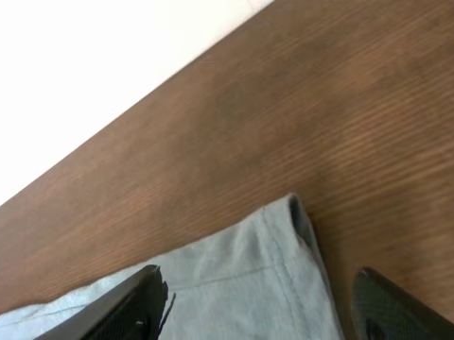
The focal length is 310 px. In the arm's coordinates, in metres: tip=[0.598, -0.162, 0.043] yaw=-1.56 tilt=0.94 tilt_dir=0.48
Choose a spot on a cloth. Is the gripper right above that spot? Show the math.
Cloth: at (246, 278)
Spot straight below the gripper: (313, 284)
Error right in the image ≈ -0.035 m
Error up in the image ≈ 0.003 m
Image right, in the arm's axes = (cos(yaw), sin(yaw)) = (cos(-1.56), sin(-1.56)) = (0.011, -1.000)
Image up, in the arm's axes = (-sin(yaw), cos(yaw)) = (1.000, 0.011)
Move = error right × image right + error up × image up = -0.035 × (0.011, -1.000) + 0.003 × (1.000, 0.011) = (0.003, 0.035) m
Goal = tip + move = (0.598, -0.162) + (0.003, 0.035) = (0.601, -0.127) m
Length of the move = √(0.003² + 0.035²) = 0.035 m
Lined up (within 0.02 m)? 0.035 ≥ 0.02, so no
